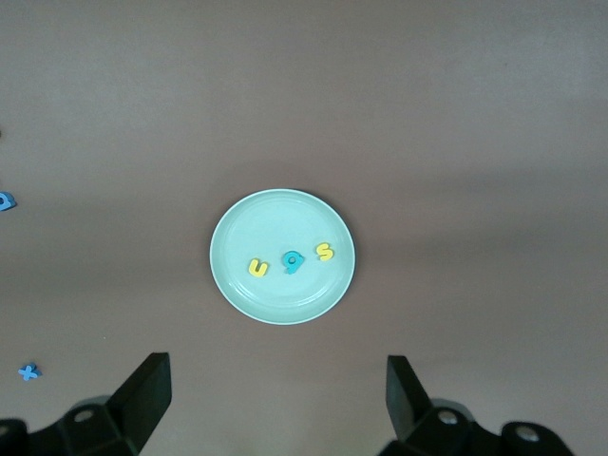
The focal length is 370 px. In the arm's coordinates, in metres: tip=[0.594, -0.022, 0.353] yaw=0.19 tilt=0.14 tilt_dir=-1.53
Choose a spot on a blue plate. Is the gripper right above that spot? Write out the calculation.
Blue plate: pixel (281, 254)
Where the gripper would land: (301, 208)
Offset right in the image: about -0.028 m
Offset up in the image: about -0.067 m
Image right, in the arm's axes = (cos(yaw), sin(yaw)) = (cos(0.19), sin(0.19)) = (0.982, 0.189)
Image up, in the arm's axes = (-sin(yaw), cos(yaw)) = (-0.189, 0.982)
Move = offset right * image right + offset up * image up = -0.028 * (0.982, 0.189) + (-0.067) * (-0.189, 0.982) = (-0.015, -0.071) m
New position = tip + move = (0.594, -0.022) + (-0.015, -0.071) = (0.579, -0.093) m
Distance to move = sqrt((-0.015)^2 + (-0.071)^2) = 0.073 m
Lined up (within 0.02 m)? 0.073 >= 0.02, so no
